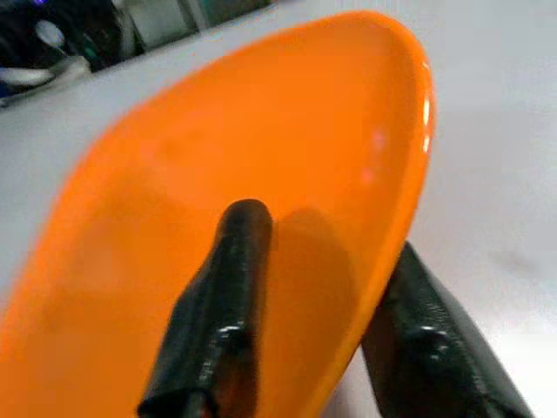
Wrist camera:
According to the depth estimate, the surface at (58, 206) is 0.217 m from the camera.
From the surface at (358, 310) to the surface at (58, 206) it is 0.216 m.
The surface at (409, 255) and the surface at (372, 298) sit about 0.012 m from each other.
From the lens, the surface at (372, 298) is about 0.064 m away.
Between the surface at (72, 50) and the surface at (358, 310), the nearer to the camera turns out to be the surface at (358, 310).
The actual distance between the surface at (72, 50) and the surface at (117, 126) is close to 0.731 m.
